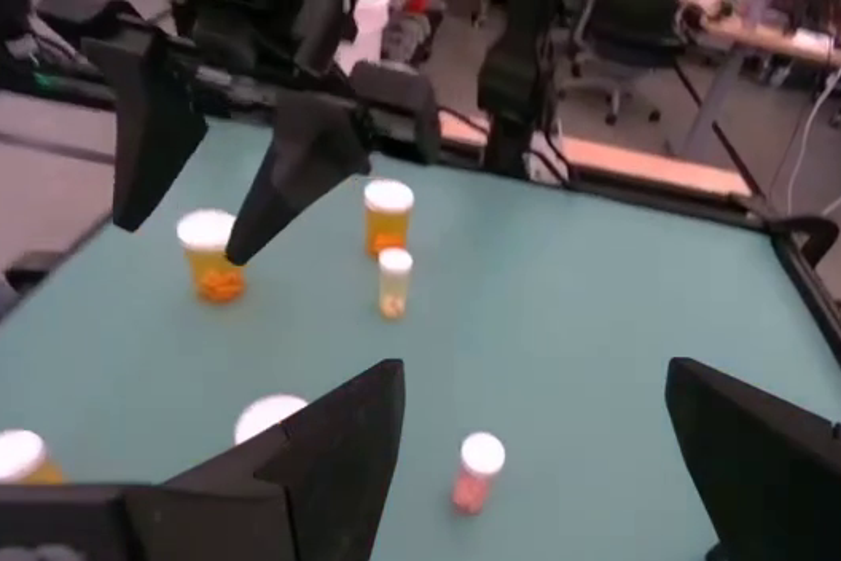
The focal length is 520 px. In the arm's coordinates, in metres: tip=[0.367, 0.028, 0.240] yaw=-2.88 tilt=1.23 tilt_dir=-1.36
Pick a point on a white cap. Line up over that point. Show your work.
White cap: at (262, 411)
Going straight down, the gripper lands: below the picture
Gap right in the picture ≈ -0.110 m
Gap up in the picture ≈ 0.106 m
Picture right, in the arm's axes = (cos(yaw), sin(yaw)) = (cos(-2.88), sin(-2.88)) = (-0.966, -0.259)
Picture up, in the arm's axes = (-sin(yaw), cos(yaw)) = (0.259, -0.966)
Move = gap right × picture right + gap up × picture up = -0.110 × (-0.966, -0.259) + 0.106 × (0.259, -0.966) = (0.134, -0.074) m
Goal = tip + move = (0.367, 0.028) + (0.134, -0.074) = (0.501, -0.046) m
Distance to move = √(0.134² + (-0.074)²) = 0.153 m
Lined up before the move (within 0.02 m)? 0.153 ≥ 0.02, so no
